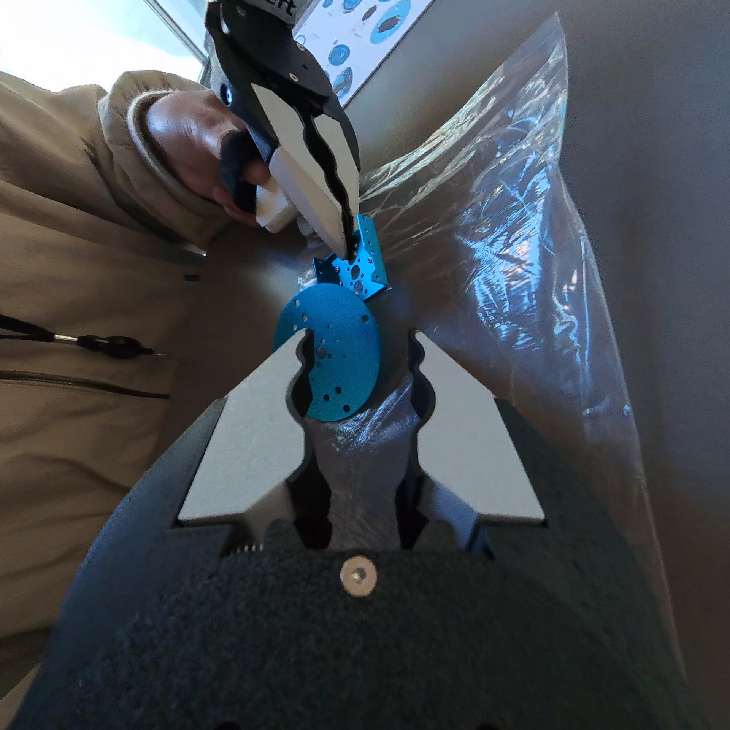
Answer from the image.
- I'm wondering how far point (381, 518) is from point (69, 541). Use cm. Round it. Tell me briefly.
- ~26 cm
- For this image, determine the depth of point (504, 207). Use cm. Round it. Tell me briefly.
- I'd estimate 16 cm.
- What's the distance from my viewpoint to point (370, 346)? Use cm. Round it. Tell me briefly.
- Around 16 cm.
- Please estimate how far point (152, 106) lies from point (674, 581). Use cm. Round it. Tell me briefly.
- 38 cm or so.
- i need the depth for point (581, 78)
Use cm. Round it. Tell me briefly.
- About 15 cm from the camera.
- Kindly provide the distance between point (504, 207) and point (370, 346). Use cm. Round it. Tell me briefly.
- Approximately 10 cm.
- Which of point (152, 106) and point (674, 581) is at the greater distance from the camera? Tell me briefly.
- Point (152, 106) is the more distant one.
